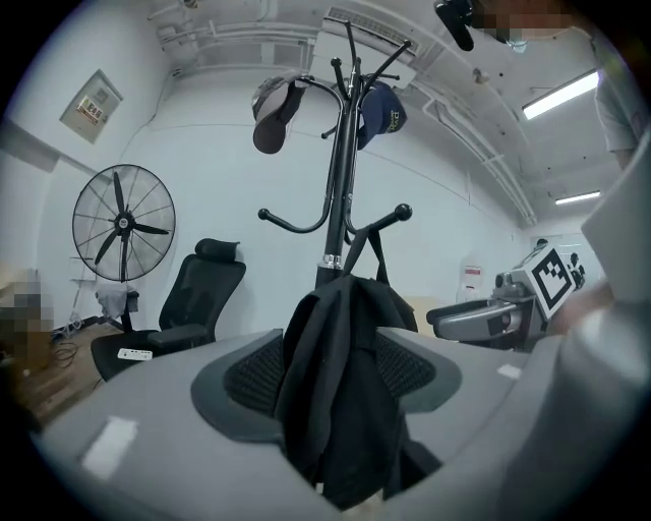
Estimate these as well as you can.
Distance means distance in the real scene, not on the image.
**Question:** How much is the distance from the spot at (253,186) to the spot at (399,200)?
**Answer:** around 51.8 inches

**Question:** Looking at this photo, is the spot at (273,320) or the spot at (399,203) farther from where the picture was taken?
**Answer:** the spot at (399,203)

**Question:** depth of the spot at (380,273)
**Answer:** around 6.4 inches

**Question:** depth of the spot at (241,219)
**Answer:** around 41.0 inches

